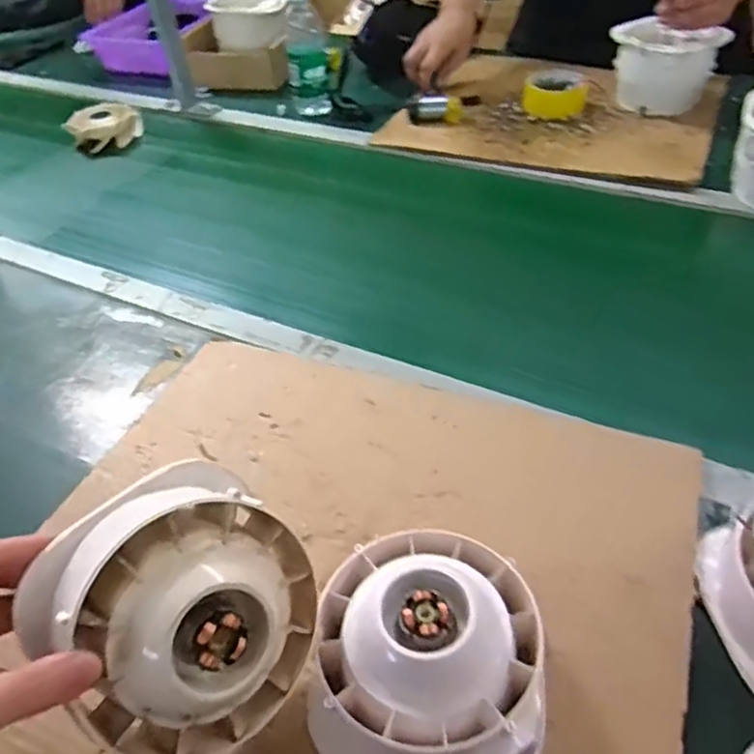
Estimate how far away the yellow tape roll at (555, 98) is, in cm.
100.9
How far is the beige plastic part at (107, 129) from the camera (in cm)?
106.4
